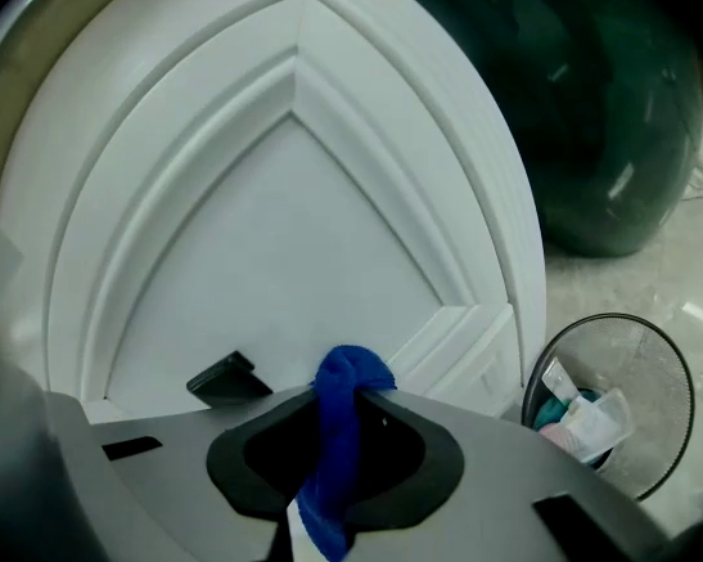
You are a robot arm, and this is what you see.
**Question:** What distance separates the white panelled cabinet door @ <293, 234> from the camera?
**Answer:** 7.3 cm.

**Question:** What distance separates the spot at <399, 243> from the camera?
**Answer:** 8.9 cm.

**Question:** How far away from the viewer does the blue cloth @ <339, 426> sit?
**Answer:** 8.5 cm.

**Question:** The spot at <269, 427>: more than 4 cm from the lens or not? Answer yes or no.
**Answer:** Yes.

**Question:** how far away is the spot at <345, 214> from the camera in this shot
**Answer:** 7.8 cm.

